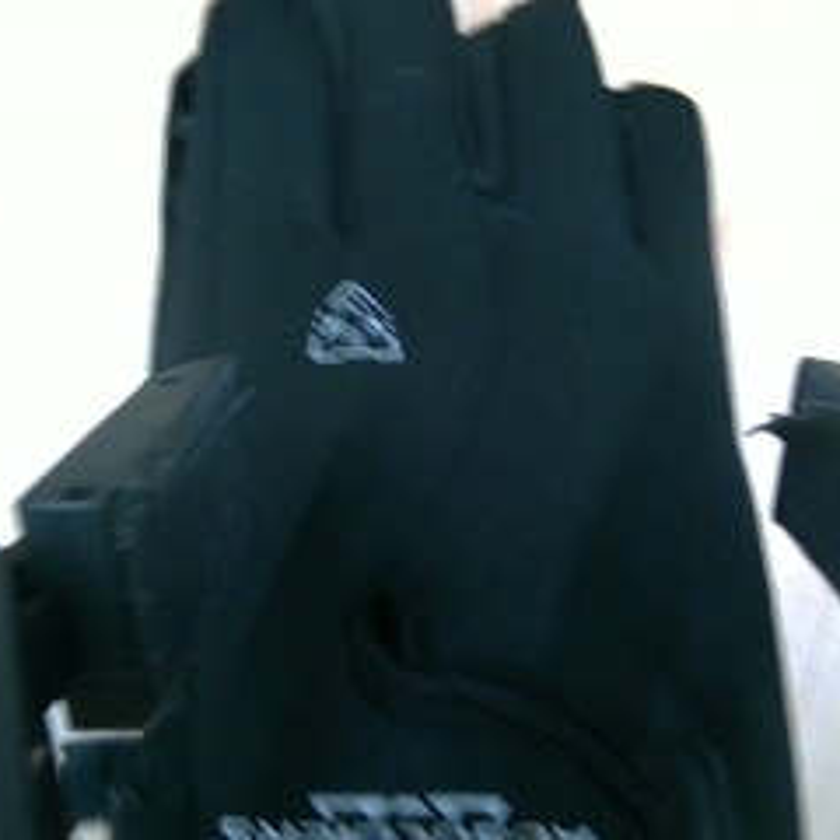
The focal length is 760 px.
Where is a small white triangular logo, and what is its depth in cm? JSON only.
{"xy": [355, 330], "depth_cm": 14.0}
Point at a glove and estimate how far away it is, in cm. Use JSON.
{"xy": [435, 257], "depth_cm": 14.8}
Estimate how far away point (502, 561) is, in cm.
12.4
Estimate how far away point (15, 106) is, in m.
0.171
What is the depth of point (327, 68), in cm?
16.3
